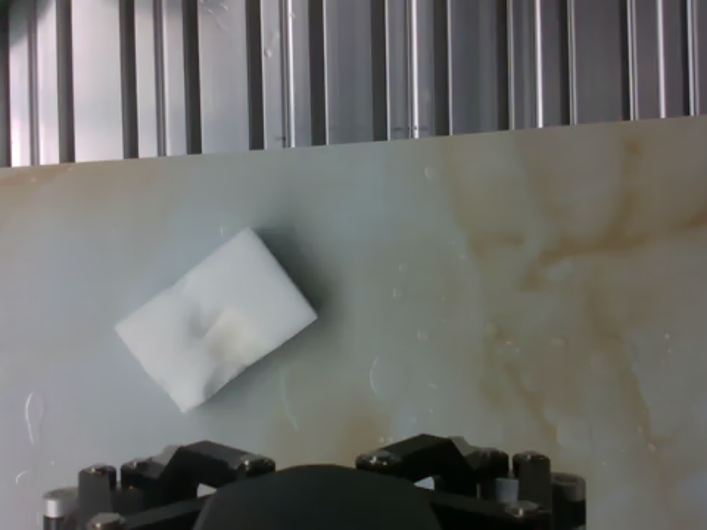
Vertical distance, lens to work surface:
42.4 centimeters
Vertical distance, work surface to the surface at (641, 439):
0.0 centimeters
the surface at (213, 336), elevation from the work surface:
2.5 centimeters
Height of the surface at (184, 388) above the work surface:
2.6 centimeters
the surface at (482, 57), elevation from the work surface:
0.0 centimeters
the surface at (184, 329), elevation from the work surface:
2.6 centimeters
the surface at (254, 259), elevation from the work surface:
2.7 centimeters
